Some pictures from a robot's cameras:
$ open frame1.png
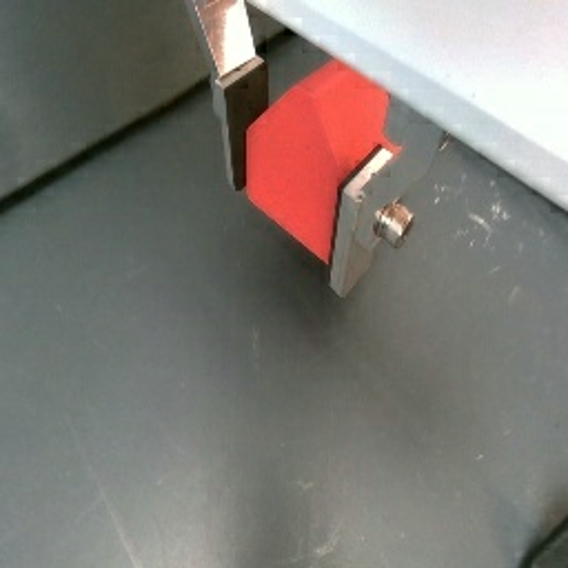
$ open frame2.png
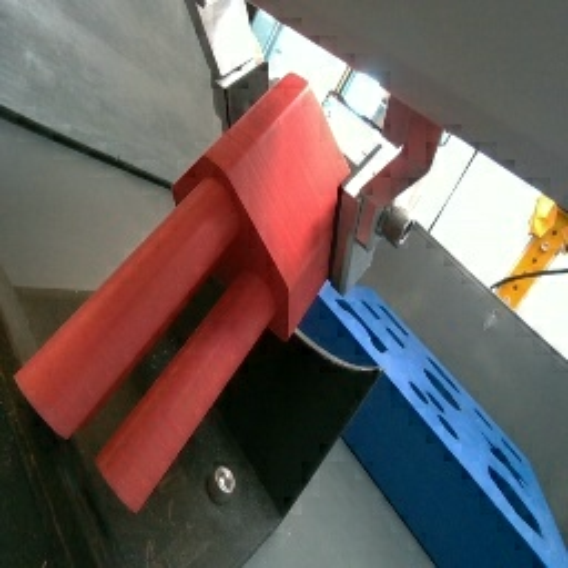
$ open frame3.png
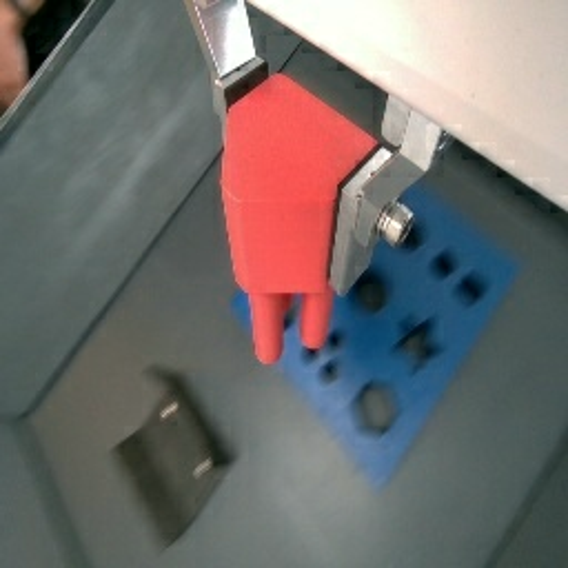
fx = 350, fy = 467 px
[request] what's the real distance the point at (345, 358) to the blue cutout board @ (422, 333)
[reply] Around 10 cm.
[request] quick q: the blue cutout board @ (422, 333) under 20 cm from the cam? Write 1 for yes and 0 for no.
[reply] 0
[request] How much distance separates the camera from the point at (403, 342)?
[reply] Around 41 cm.
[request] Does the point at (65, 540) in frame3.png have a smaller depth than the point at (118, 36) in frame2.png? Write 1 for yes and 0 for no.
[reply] 0
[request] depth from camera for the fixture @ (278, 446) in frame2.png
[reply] Around 16 cm.
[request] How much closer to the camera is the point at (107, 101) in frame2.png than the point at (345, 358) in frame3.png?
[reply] 7 cm.
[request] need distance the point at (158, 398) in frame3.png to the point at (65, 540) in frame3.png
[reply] Around 19 cm.
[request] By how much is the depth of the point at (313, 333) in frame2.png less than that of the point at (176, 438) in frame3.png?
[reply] 19 cm.
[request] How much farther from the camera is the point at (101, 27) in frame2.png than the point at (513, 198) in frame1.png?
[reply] 11 cm.
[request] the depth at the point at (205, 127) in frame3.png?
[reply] Around 53 cm.
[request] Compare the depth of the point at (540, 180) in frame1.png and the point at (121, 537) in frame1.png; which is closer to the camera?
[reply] The point at (540, 180) in frame1.png.
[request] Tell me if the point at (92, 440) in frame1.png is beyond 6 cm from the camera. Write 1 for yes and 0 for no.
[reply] 1
